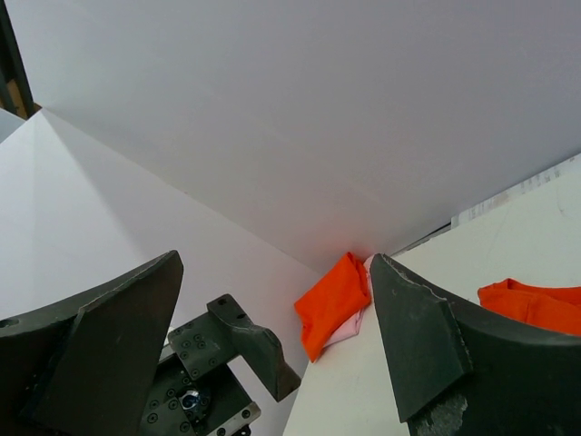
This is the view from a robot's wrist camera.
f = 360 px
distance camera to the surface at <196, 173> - 91.6 cm
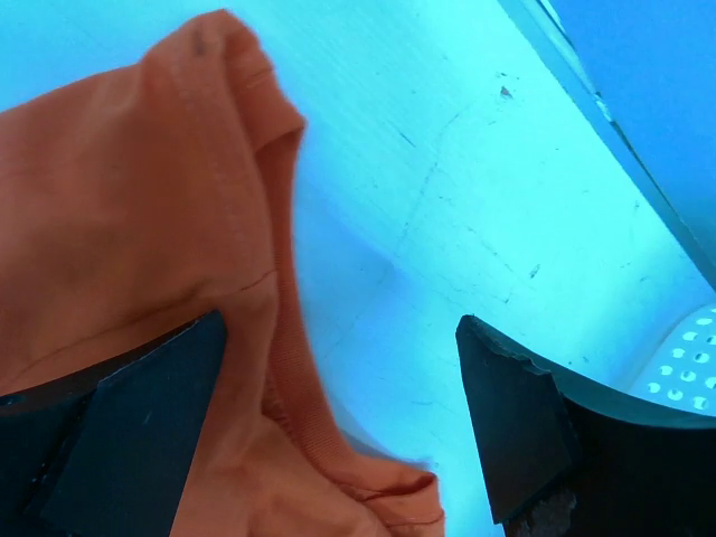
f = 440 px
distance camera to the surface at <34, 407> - 6.9 cm
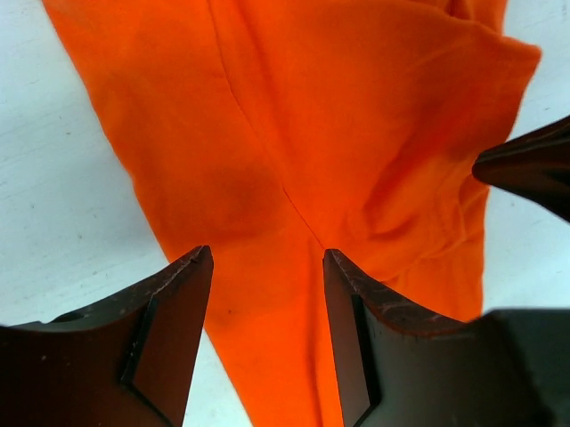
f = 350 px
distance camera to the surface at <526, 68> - 18.9 cm
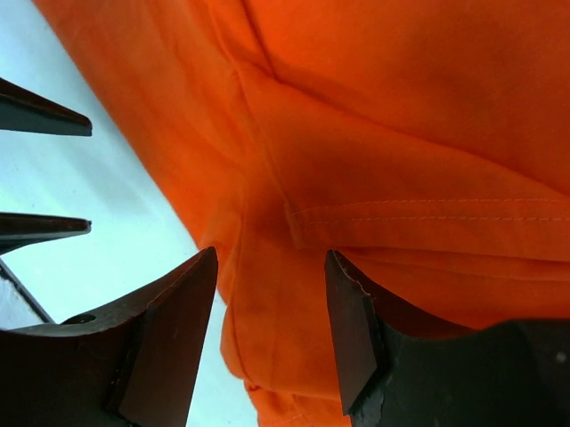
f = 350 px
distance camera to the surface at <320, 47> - 13.8 cm
